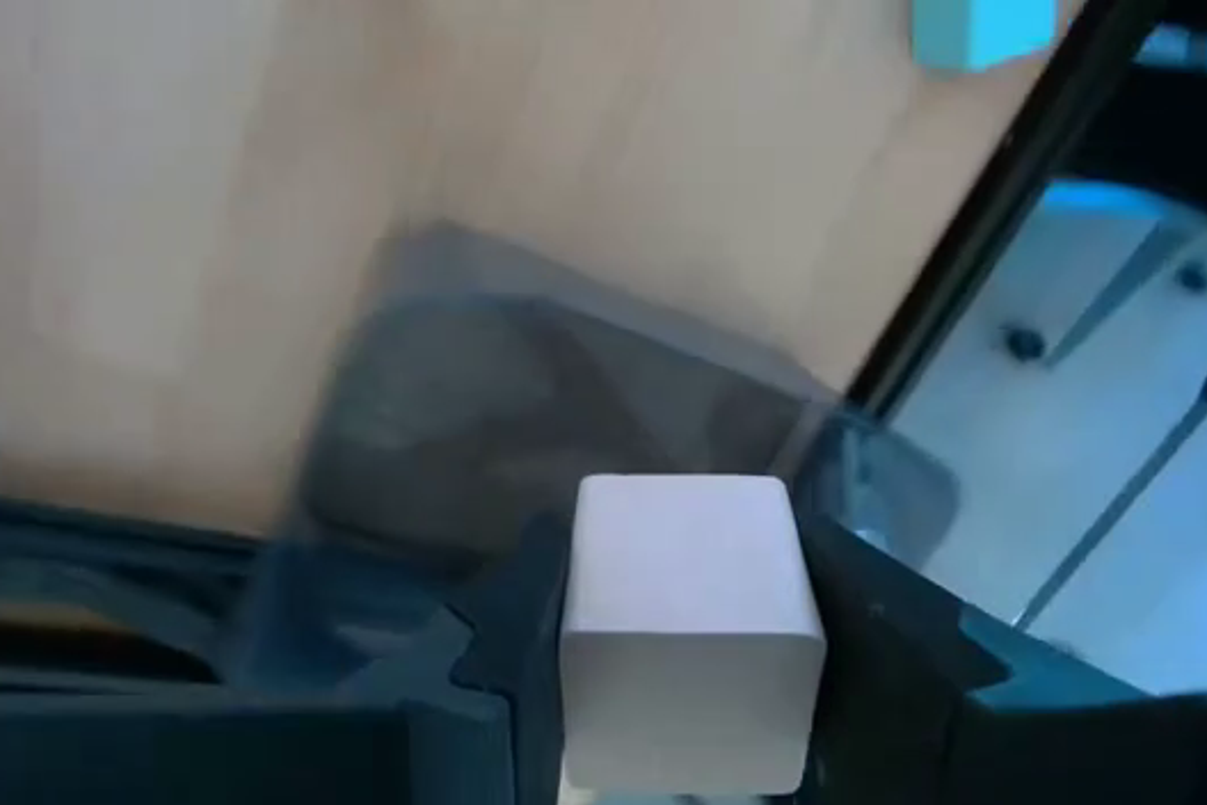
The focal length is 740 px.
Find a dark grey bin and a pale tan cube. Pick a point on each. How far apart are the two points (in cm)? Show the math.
Dark grey bin: pixel (545, 435), depth ≈ 28.2 cm
Pale tan cube: pixel (689, 616), depth ≈ 7.7 cm
Gap in the image plane ≈ 3.3 cm
Depth gap = 28.2 - 7.7 = 20.5 cm
Straight-line distance = √(gap in the image plane² + depth gap²) = √(3.3² + 20.5²) = 20.8 cm
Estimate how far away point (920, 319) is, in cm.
30.5
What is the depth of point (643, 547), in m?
0.09
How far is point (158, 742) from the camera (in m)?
0.04
